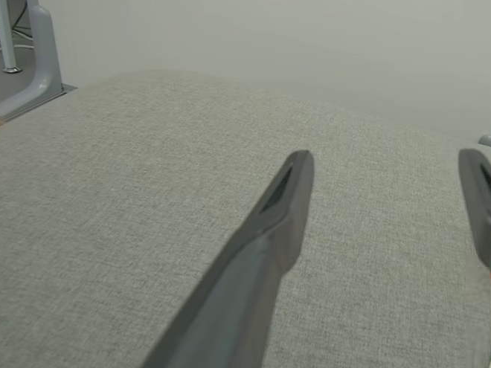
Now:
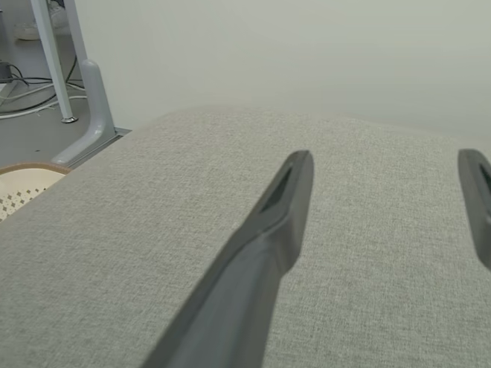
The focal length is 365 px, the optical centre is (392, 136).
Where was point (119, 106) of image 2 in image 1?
[69, 60]
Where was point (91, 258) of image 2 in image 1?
[15, 224]
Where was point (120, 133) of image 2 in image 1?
[67, 90]
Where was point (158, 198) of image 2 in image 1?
[102, 163]
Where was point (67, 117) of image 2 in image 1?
[9, 66]
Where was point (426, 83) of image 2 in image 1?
[402, 76]
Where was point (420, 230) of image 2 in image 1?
[388, 224]
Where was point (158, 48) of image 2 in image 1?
[119, 3]
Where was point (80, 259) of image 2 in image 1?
[2, 224]
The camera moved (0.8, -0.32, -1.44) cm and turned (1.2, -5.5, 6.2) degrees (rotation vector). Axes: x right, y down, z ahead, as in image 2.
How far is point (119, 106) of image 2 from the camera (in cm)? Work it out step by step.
Same point in image 1: (69, 60)
Lens distortion: too large to triangulate
Estimated depth ≈ 81.3 cm
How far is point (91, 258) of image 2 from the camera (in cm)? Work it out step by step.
Same point in image 1: (15, 224)
Lens distortion: too large to triangulate
Estimated depth ≈ 22.1 cm
